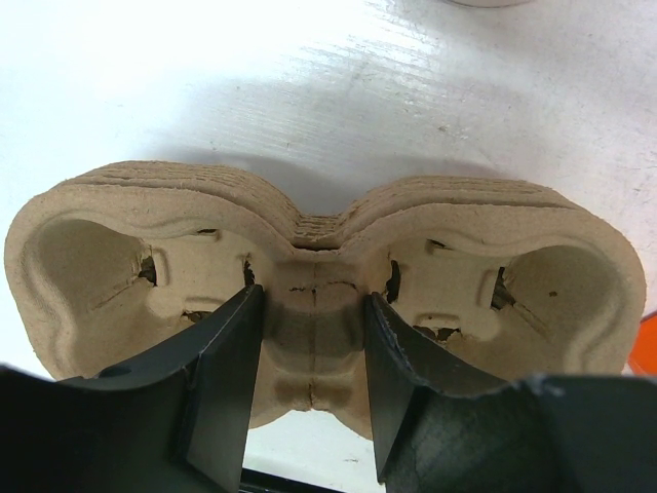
Tell me the sideways offset of the brown pulp cup carrier at (92, 257) relative to the end effector. Answer in a sentence. Answer: To be in line with the brown pulp cup carrier at (92, 257), the fingertips should slide 0.086 metres to the left.
how far is the brown pulp cup carrier at (92, 257) in front of gripper along the direction its pointing
Answer in a sentence. Answer: The brown pulp cup carrier at (92, 257) lies ahead of the gripper tips, along the gripper axis, by 0.014 metres.
